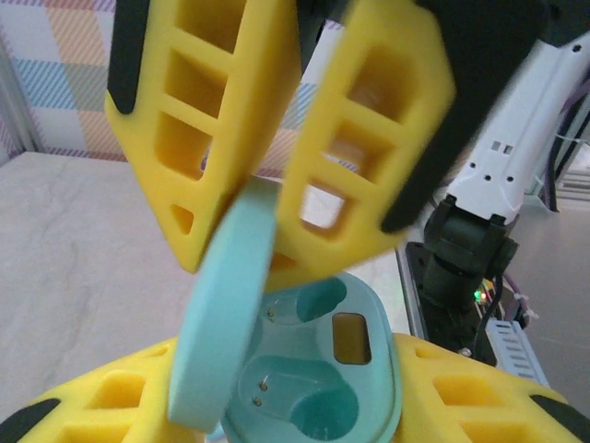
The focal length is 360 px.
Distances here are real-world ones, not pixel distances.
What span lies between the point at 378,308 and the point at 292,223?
0.118ft

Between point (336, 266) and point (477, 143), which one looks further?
point (477, 143)

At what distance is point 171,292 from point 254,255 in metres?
0.416

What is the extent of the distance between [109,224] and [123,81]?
54.1 cm

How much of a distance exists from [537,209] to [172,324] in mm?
636

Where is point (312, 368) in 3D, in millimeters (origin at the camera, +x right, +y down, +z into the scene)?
(5, 30, 74)

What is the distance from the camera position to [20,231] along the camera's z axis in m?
0.521

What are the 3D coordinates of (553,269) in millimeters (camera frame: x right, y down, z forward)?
(380, 67, 516)

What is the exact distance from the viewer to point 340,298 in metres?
0.095

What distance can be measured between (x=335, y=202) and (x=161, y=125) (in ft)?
1.875

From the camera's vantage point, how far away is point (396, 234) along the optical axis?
0.064 metres

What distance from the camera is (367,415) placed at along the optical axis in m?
0.064

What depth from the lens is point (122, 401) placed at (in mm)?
66

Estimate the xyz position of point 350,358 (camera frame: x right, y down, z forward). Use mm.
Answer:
(13, 29, 76)

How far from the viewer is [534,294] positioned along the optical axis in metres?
0.474

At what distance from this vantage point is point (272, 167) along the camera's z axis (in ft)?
2.420

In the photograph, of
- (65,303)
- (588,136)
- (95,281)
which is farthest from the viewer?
(588,136)

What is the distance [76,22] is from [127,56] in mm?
725

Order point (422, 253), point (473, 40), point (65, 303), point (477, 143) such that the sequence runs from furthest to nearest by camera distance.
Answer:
point (422, 253) → point (65, 303) → point (477, 143) → point (473, 40)

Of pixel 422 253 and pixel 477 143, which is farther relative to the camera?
pixel 422 253

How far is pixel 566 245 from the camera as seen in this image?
56.4cm

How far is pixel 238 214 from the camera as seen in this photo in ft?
0.217
